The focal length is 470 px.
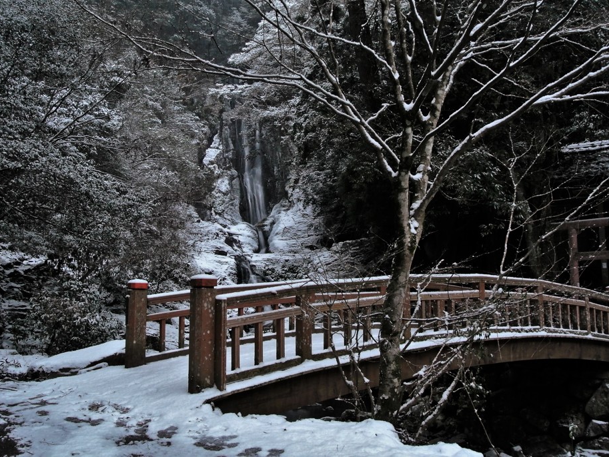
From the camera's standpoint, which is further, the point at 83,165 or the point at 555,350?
the point at 83,165

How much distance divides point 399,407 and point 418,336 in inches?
100

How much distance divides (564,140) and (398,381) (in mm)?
11633

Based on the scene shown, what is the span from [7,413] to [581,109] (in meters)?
13.5

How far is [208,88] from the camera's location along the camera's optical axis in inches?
919

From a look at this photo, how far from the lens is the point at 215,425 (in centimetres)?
382

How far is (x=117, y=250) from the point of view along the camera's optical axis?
10.7m

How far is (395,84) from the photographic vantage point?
15.9 ft

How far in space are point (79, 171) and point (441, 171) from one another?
8323 mm

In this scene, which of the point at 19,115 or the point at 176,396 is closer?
the point at 176,396

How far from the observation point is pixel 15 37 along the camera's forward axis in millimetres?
10235

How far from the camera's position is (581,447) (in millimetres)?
8658

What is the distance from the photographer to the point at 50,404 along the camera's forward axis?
14.9 feet

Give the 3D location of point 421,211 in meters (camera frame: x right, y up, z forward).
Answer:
(1.09, 0.16, 4.44)

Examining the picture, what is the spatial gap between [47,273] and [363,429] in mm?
11988

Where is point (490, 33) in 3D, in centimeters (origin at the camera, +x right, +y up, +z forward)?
(340, 357, 869)

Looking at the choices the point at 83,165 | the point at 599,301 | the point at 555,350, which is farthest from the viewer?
the point at 599,301

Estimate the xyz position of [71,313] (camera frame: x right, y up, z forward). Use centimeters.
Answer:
(-449, -163, 912)

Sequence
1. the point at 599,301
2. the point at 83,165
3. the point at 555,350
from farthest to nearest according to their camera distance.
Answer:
the point at 599,301 > the point at 83,165 > the point at 555,350

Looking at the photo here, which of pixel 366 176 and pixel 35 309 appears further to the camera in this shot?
pixel 366 176

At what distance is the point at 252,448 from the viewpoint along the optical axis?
3274 millimetres

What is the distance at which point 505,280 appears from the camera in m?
5.18

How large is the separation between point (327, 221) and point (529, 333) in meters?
10.4
